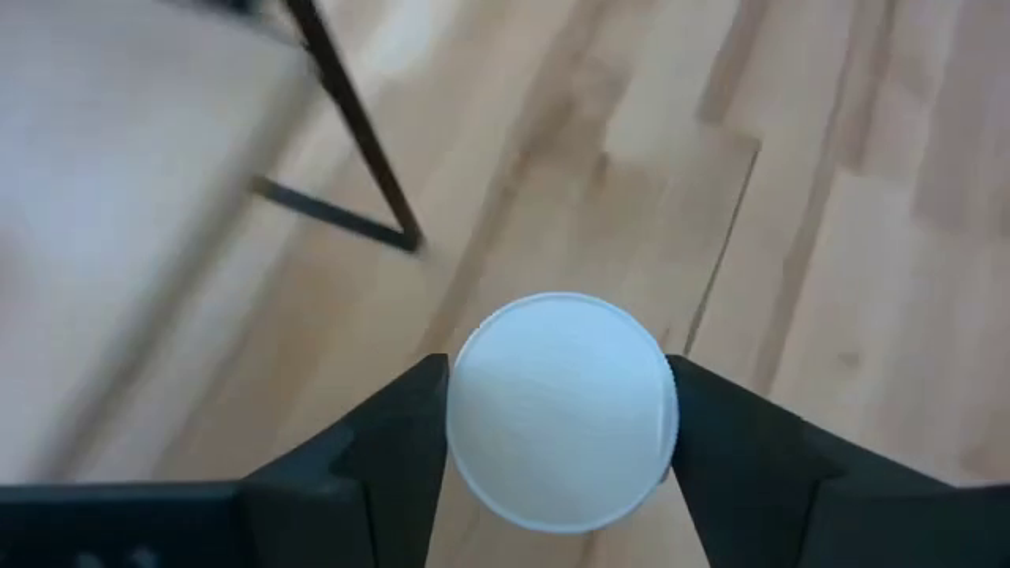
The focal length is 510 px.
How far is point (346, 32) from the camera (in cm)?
34.5
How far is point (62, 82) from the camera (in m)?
0.15
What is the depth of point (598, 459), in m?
0.09
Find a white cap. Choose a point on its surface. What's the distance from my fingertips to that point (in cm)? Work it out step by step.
Where the fingertips would meet: at (557, 378), depth: about 11.0 cm
White cap: at (562, 412), depth: about 9.4 cm
Forward = object depth - fingertip depth = 9.4 - 11.0 = -1.6 cm
Right of the fingertips: about 0.0 cm
Down from the fingertips: about 0.4 cm
Distance = sqrt(forward^2 + right^2 + down^2) = sqrt((-1.6)^2 + 0.0^2 + 0.4^2) = 1.6 cm
